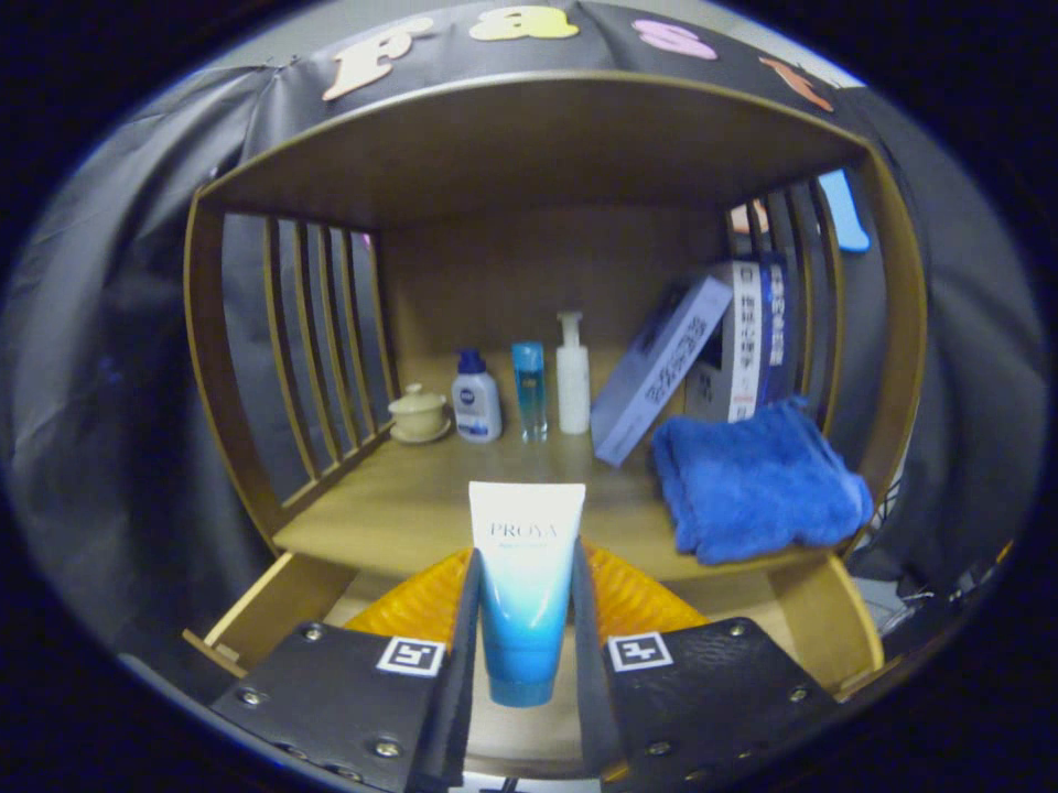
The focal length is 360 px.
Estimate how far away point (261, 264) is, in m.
0.471
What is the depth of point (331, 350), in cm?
39.2
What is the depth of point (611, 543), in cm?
27.1
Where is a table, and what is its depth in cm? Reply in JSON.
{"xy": [411, 501], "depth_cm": 35.0}
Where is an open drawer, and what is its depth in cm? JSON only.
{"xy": [273, 606], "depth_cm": 22.6}
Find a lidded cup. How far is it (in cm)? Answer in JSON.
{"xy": [419, 414], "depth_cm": 47.4}
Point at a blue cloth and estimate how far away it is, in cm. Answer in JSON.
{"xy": [753, 485], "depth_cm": 22.6}
